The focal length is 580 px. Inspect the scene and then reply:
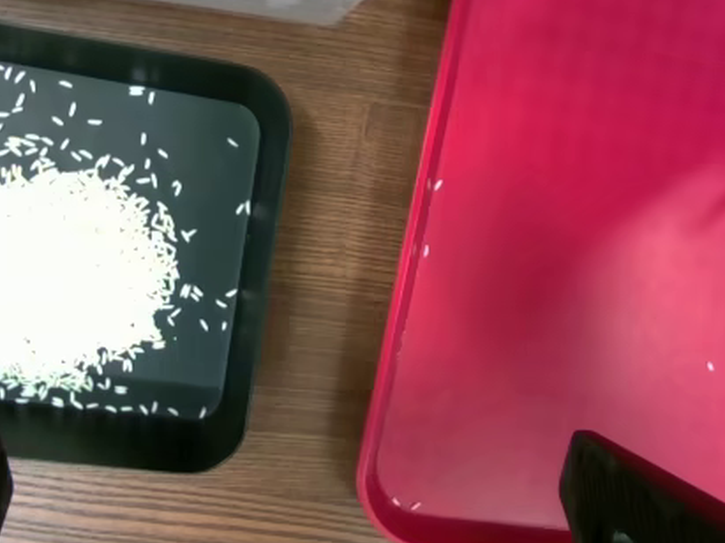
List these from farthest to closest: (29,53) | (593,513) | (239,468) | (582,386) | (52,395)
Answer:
(582,386) → (239,468) → (52,395) → (29,53) → (593,513)

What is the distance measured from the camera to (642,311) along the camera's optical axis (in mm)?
355

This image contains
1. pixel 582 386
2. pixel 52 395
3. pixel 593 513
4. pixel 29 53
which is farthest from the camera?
pixel 582 386

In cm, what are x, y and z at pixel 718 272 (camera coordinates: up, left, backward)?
(0.0, -20.7, -36.4)

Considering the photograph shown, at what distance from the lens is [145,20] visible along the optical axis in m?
0.262

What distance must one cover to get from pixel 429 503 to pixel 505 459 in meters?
0.051

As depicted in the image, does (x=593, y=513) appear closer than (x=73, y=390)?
Yes

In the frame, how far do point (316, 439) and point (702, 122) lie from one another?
11.09 inches

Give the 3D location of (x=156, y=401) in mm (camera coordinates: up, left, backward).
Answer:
(-67, 107, -288)

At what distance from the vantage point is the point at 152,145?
0.269 meters

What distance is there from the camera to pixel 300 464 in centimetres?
31.6

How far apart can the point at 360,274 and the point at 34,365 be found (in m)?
0.173

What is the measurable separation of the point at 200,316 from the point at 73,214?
0.080m

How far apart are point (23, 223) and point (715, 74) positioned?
38.1cm

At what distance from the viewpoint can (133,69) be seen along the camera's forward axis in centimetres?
25.4

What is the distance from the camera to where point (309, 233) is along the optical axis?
0.978ft

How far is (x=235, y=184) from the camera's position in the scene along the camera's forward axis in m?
0.282

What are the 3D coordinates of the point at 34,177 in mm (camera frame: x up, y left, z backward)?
(45, 157, -256)

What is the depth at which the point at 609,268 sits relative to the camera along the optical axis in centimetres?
34.5

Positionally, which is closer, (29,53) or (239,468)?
(29,53)

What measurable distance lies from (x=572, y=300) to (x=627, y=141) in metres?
0.093

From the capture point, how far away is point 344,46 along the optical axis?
11.39 inches
